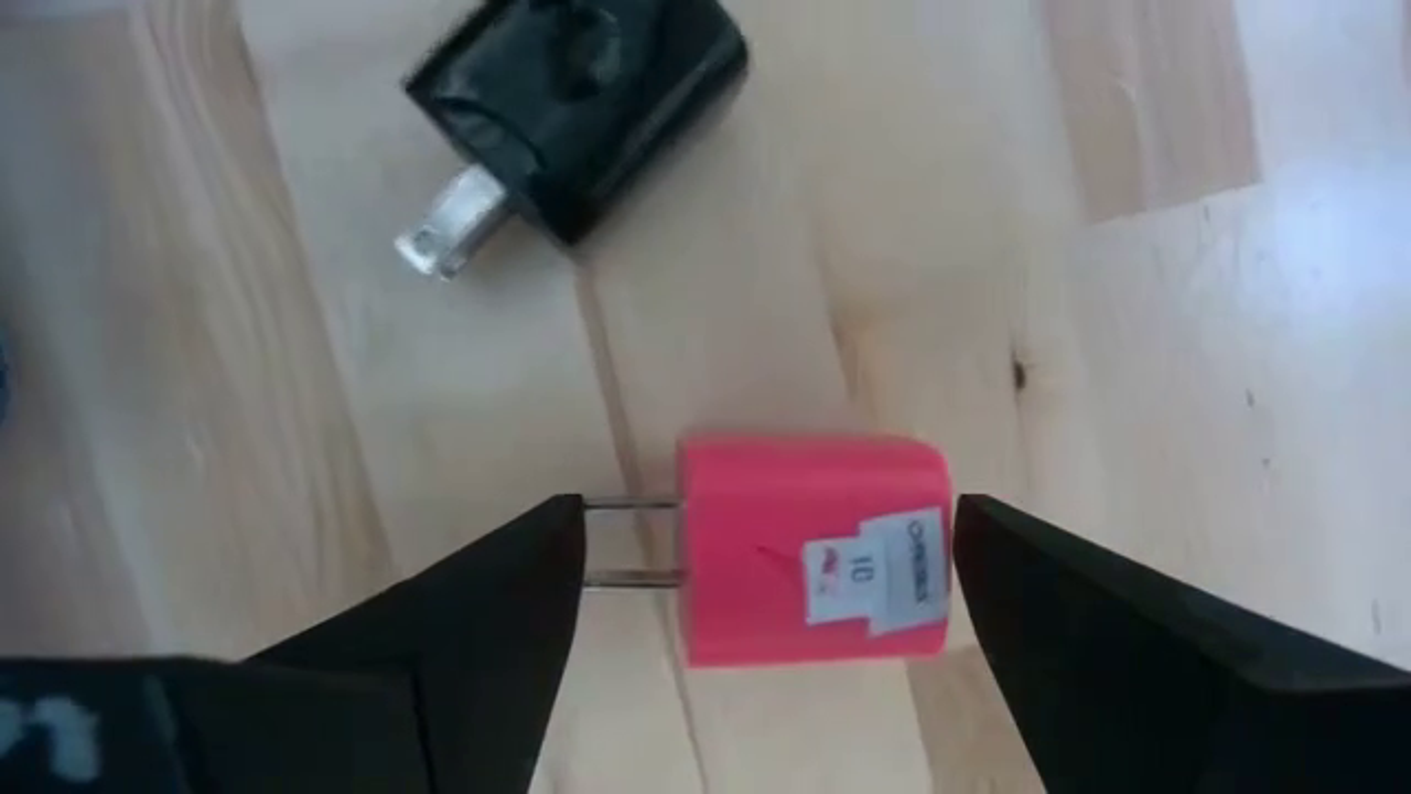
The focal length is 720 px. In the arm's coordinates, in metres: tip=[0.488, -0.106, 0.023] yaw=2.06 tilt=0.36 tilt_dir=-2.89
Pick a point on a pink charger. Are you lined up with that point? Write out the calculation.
Pink charger: pixel (810, 578)
Spot straight below the gripper: (776, 528)
Offset right in the image ≈ 0.003 m
Offset up in the image ≈ -0.006 m
Image right, in the arm's axes = (cos(yaw), sin(yaw)) = (cos(2.06), sin(2.06)) = (-0.470, 0.883)
Image up, in the arm's axes = (-sin(yaw), cos(yaw)) = (-0.883, -0.470)
Move = offset right × image right + offset up × image up = 0.003 × (-0.470, 0.883) + (-0.006) × (-0.883, -0.470) = (0.004, 0.005) m
New position = tip + move = (0.488, -0.106) + (0.004, 0.005) = (0.492, -0.101) m
Distance to move = √(0.004² + 0.005²) = 0.006 m
Lined up (within 0.02 m)? 0.006 < 0.02, so yes
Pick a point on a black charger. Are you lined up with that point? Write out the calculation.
Black charger: pixel (578, 102)
Spot straight below the gripper: (776, 528)
Offset right in the image ≈ -0.029 m
Offset up in the image ≈ 0.058 m
Image right, in the arm's axes = (cos(yaw), sin(yaw)) = (cos(2.06), sin(2.06)) = (-0.470, 0.883)
Image up, in the arm's axes = (-sin(yaw), cos(yaw)) = (-0.883, -0.470)
Move = offset right × image right + offset up × image up = -0.029 × (-0.470, 0.883) + 0.058 × (-0.883, -0.470) = (-0.038, -0.053) m
New position = tip + move = (0.488, -0.106) + (-0.038, -0.053) = (0.450, -0.159) m
Distance to move = √((-0.038)² + (-0.053)²) = 0.065 m
Lined up (within 0.02 m)? 0.065 ≥ 0.02, so no
